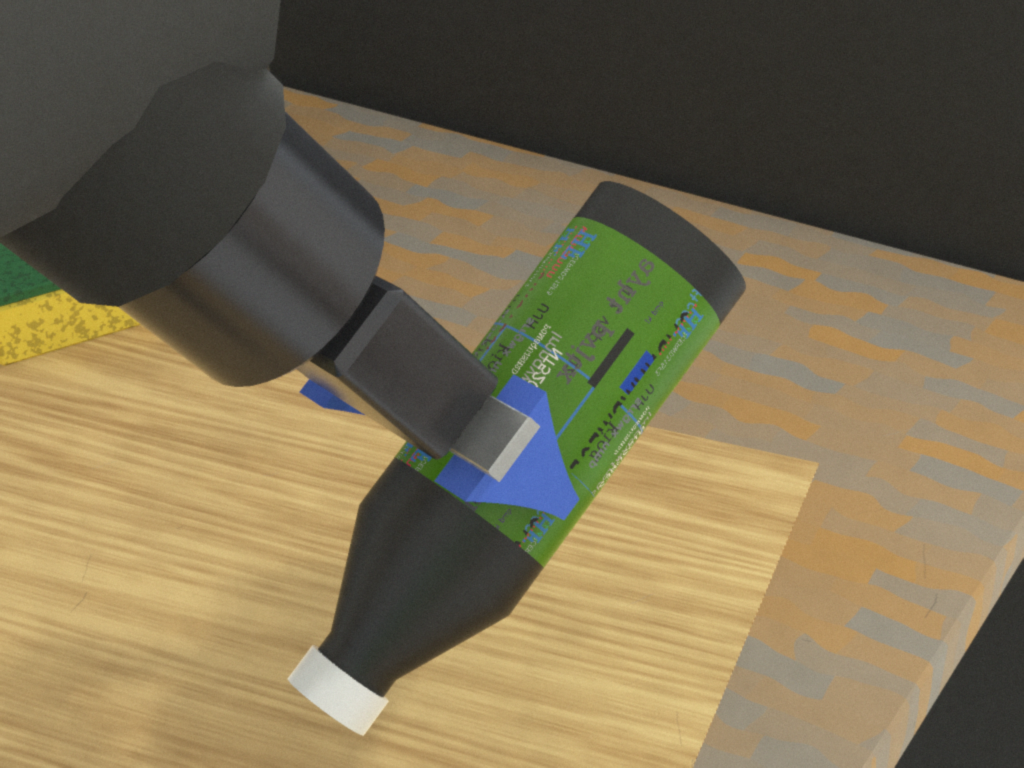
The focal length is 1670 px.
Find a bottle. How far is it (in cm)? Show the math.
Location: (602, 391)
Edges: (323, 710), (685, 220)
Size in pixels = √((685 − 323)² + (710 − 220)²) = 609 px
True size ≈ 18.8 cm
Distance from the camera = focal length × true size ÷ size in pixels = 1670 × 18.8 ÷ 609 = 51.6 cm
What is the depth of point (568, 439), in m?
0.512
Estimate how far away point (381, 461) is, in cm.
73.3
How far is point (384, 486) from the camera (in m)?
0.521
